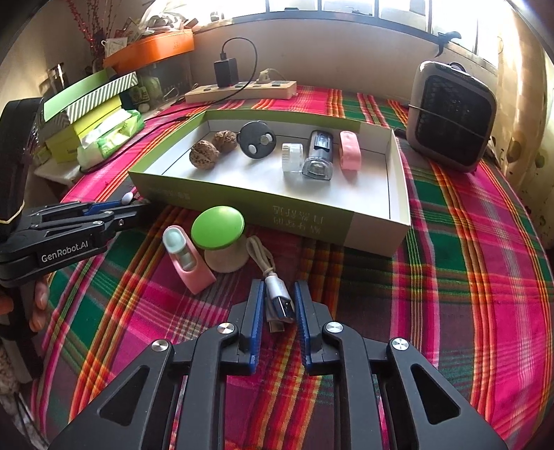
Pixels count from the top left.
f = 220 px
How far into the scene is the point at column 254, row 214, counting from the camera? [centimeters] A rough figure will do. 15 cm
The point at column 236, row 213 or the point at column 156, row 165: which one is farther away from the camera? The point at column 156, row 165
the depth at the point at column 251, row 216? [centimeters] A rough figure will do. 15 cm
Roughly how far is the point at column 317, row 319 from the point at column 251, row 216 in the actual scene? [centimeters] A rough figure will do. 9 cm
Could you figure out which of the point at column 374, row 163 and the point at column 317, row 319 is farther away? The point at column 374, row 163
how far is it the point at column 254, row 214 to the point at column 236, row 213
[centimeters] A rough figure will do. 2 cm
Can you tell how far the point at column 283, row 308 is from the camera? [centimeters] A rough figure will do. 10 cm
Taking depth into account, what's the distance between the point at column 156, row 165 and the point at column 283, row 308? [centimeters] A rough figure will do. 20 cm
